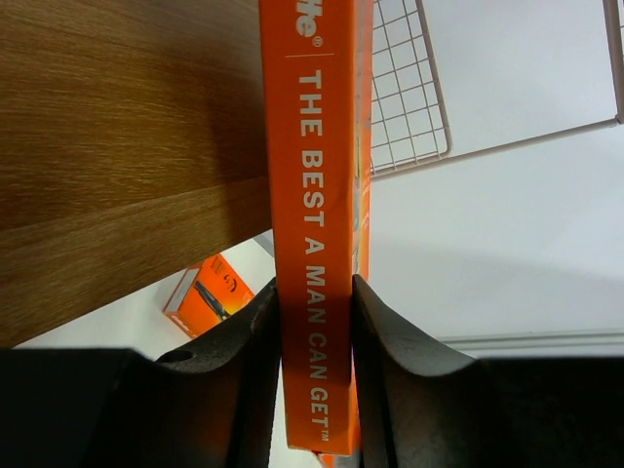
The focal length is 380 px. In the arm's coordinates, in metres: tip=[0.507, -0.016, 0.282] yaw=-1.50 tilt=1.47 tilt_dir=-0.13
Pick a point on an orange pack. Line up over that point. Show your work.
Orange pack: at (211, 292)
Going straight down, the gripper lands at: (274, 289)
Offset right in the picture ≈ 0.205 m (as if seen from straight overhead; perspective puts the point's pixel left of the landing spot)
Offset up in the picture ≈ 0.091 m
Picture right, in the arm's axes = (cos(yaw), sin(yaw)) = (cos(-1.50), sin(-1.50)) = (0.071, -0.997)
Picture up, in the arm's axes = (-sin(yaw), cos(yaw)) = (0.997, 0.071)
Move = offset right × picture right + offset up × picture up = 0.205 × (0.071, -0.997) + 0.091 × (0.997, 0.071) = (0.105, -0.198) m
Target = tip + move = (0.507, -0.016) + (0.105, -0.198) = (0.612, -0.214) m
Distance to move = √(0.105² + (-0.198)²) = 0.224 m
Lined up before the move (within 0.02 m)? 0.224 ≥ 0.02, so no
